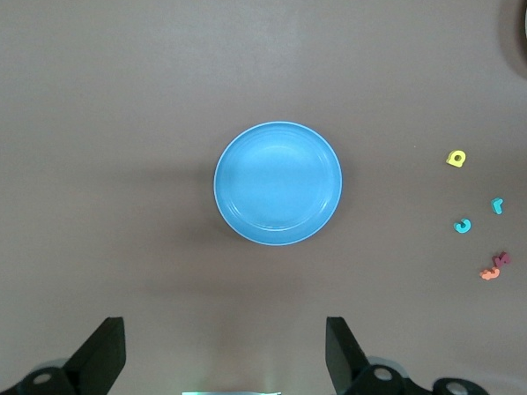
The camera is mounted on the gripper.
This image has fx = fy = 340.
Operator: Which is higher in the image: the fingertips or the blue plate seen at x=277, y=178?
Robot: The blue plate seen at x=277, y=178 is higher in the image.
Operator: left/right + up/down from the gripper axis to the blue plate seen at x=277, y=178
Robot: It's 5.6 centimeters right and 5.5 centimeters up in the gripper's frame.
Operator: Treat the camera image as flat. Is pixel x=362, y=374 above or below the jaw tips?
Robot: In the camera image, pixel x=362, y=374 is below the jaw tips.
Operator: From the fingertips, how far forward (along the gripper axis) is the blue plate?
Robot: Roughly 38.5 centimeters ahead of the tips.
